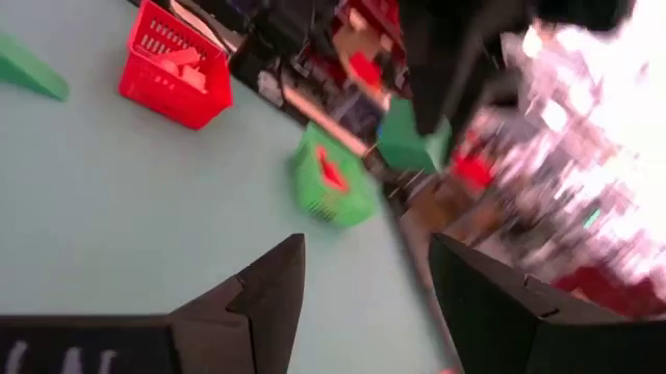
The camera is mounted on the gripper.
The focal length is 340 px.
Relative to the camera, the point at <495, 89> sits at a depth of 21 centimetres.
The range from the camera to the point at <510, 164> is 311 centimetres.
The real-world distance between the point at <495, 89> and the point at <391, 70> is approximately 263 centimetres.
